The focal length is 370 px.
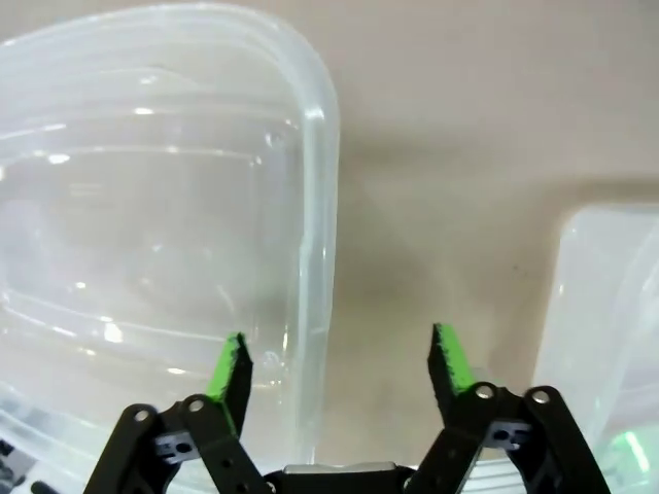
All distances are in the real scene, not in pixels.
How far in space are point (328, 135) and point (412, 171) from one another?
1.77 inches

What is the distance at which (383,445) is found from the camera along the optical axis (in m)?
0.23

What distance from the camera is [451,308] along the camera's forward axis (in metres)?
0.20

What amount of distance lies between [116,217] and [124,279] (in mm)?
41

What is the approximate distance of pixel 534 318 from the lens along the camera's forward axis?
0.637ft

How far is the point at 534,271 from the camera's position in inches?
7.33

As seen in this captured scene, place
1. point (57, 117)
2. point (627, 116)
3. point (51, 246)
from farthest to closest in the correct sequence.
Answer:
1. point (51, 246)
2. point (57, 117)
3. point (627, 116)

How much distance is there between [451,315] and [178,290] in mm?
160

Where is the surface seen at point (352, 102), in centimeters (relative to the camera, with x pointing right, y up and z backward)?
(1.1, 7.4, -17.2)

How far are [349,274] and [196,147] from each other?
4.22 inches

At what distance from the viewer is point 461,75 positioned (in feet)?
0.53

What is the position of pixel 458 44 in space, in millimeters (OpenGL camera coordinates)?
(64, 104, -157)

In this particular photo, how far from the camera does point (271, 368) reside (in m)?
0.22

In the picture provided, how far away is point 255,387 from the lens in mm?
228

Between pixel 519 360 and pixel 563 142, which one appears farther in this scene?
pixel 519 360

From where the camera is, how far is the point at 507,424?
0.09 metres

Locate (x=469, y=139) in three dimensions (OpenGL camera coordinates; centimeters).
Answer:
(6.9, 5.7, -17.1)

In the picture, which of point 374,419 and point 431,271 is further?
point 374,419

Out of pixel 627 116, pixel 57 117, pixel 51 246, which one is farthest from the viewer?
pixel 51 246

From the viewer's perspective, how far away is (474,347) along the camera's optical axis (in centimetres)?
20.3

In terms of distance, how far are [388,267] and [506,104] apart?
4.14 inches

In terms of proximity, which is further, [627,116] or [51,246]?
[51,246]

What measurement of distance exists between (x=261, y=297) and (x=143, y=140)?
114 mm
